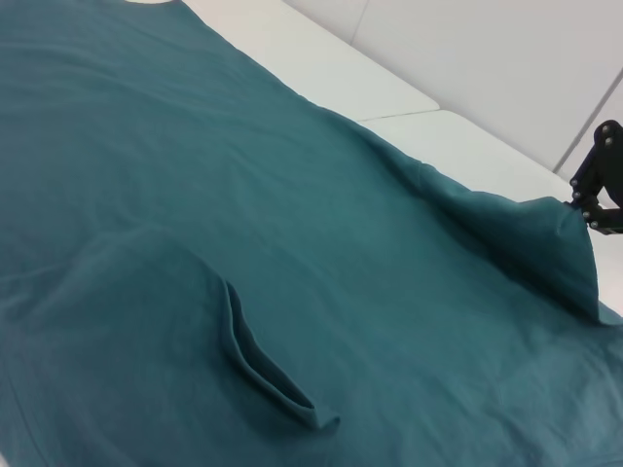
[INFO] foreground pick, pixel 197,155 vs pixel 192,443: pixel 192,443
[INFO] more distant of the peak at pixel 544,242 / pixel 222,313: peak at pixel 544,242
[INFO] pixel 615,90 distance from lens (cm): 72.0
[INFO] pixel 238,269 compared to pixel 396,53, nearer: pixel 238,269
[INFO] est. distance the peak at pixel 544,242 to pixel 396,53 (cm): 50.8
